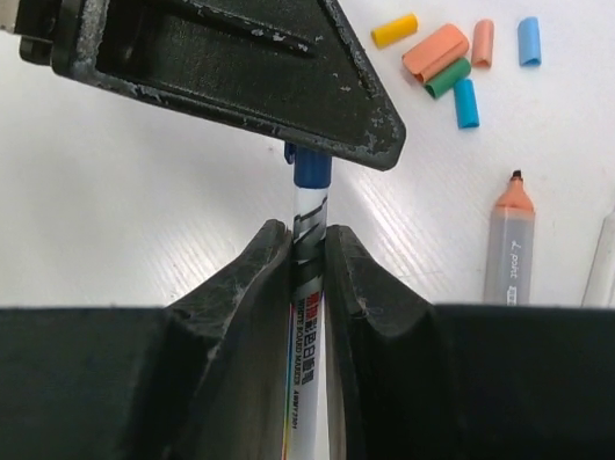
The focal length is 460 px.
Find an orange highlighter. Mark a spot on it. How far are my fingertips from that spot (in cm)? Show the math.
Where the fingertips would meet: at (308, 236), depth ≈ 14.9 cm
Orange highlighter: at (513, 217), depth ≈ 26.1 cm
Forward = object depth − fingertip depth = 26.1 − 14.9 = 11.2 cm
Right of the fingertips ≈ 11.6 cm
Down from the fingertips ≈ 0.3 cm
Total distance = √(forward² + right² + down²) = √(11.2² + 11.6² + 0.3²) = 16.1 cm
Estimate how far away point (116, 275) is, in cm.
29.3
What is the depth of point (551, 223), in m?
0.271
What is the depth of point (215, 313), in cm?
7.6
